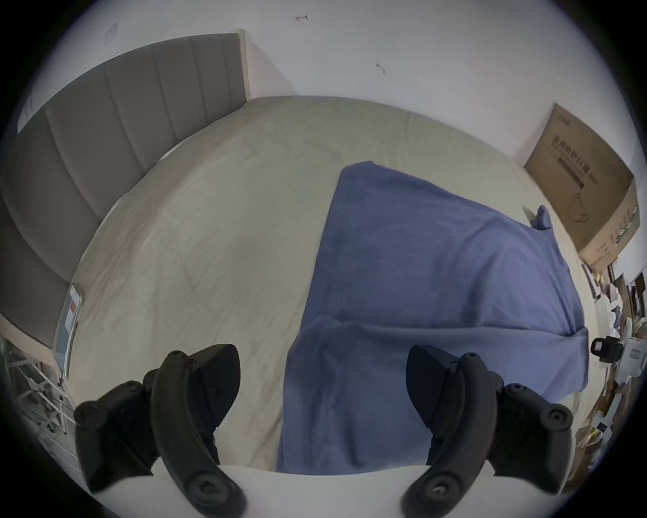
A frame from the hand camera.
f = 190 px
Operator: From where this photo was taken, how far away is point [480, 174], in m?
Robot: 0.34 m
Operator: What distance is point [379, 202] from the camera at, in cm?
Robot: 24 cm
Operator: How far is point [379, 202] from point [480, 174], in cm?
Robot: 36 cm
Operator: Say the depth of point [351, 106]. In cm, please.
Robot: 53 cm
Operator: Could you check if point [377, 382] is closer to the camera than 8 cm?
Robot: No
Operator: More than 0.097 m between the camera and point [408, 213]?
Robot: Yes
